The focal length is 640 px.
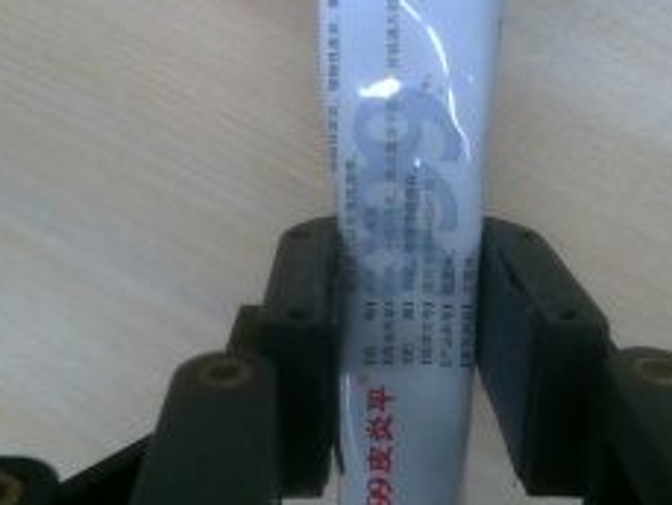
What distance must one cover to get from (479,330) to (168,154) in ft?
0.27

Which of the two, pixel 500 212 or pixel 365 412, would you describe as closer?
pixel 365 412

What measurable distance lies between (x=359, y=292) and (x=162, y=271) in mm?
71

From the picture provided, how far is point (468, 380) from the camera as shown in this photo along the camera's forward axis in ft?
0.32

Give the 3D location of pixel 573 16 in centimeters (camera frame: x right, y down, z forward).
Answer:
(4.8, -4.8, 12.5)

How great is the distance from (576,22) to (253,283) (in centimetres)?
8.9

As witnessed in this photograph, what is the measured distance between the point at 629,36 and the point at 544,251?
62 mm

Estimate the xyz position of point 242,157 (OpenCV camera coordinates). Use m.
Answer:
(-0.021, -0.021, 0.141)

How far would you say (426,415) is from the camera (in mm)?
97

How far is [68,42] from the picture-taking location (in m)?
0.14

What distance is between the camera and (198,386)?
0.227ft

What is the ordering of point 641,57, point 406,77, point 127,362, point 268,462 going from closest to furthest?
1. point 268,462
2. point 406,77
3. point 641,57
4. point 127,362

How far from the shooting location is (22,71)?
0.14 meters

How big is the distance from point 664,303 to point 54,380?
5.68 inches

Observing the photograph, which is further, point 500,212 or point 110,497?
point 500,212

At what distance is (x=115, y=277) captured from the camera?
152mm

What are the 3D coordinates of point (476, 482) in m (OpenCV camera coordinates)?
(0.034, 0.056, 0.156)

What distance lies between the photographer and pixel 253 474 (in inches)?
2.22

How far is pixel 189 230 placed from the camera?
14.7cm

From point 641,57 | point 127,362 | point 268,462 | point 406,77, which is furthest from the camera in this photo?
point 127,362

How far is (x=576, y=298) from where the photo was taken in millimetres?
78

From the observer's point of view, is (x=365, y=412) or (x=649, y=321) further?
(x=649, y=321)
